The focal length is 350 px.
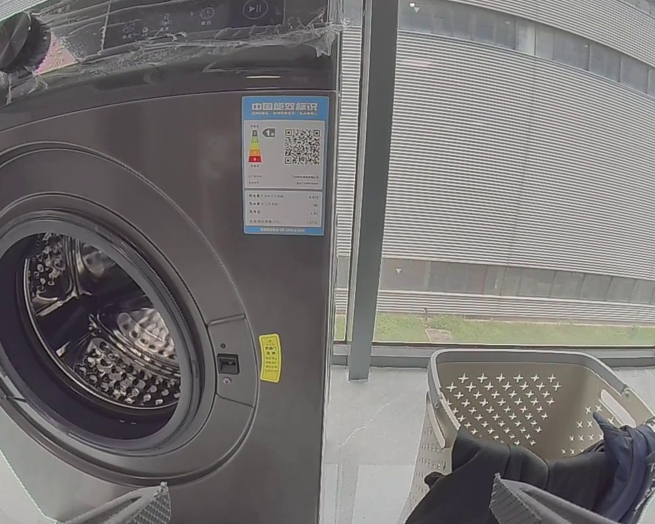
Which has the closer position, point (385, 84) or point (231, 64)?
point (231, 64)

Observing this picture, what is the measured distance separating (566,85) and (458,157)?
46.4cm

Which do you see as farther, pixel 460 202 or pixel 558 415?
pixel 460 202

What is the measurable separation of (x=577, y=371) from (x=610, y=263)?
834 mm

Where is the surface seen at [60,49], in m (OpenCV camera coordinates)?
(-0.229, -0.196, 0.235)

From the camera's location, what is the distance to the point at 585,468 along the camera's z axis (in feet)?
1.162

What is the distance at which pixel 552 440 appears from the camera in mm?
615

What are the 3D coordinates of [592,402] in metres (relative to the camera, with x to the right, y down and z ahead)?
(0.531, 0.261, 0.544)

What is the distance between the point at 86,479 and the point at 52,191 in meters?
0.441

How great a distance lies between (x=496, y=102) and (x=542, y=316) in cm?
79.0

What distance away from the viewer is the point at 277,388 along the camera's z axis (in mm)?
330

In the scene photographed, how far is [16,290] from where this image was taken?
37.8 cm

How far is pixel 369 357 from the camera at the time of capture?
1055mm

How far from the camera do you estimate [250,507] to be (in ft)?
1.292

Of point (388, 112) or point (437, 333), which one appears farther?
point (437, 333)

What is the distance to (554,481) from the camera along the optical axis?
351mm

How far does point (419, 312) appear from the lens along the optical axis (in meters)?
1.173
